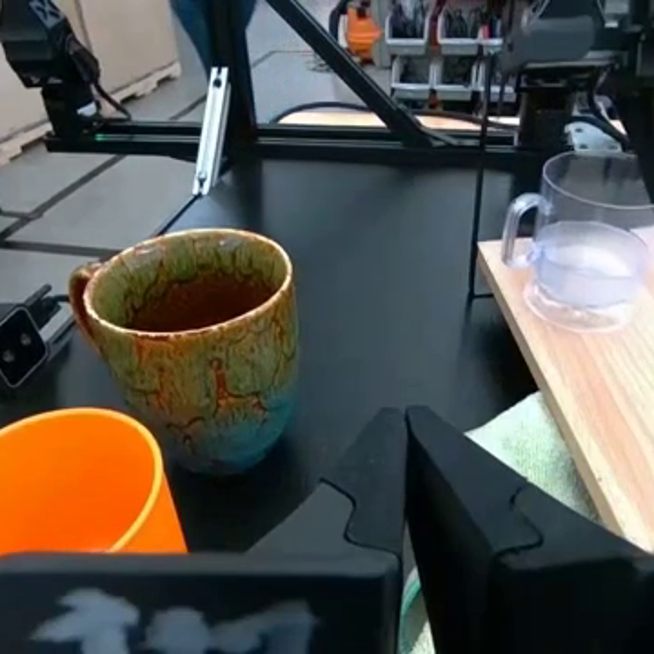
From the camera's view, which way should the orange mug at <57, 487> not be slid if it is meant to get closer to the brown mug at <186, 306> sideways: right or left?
left

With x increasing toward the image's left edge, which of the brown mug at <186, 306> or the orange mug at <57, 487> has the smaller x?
the brown mug

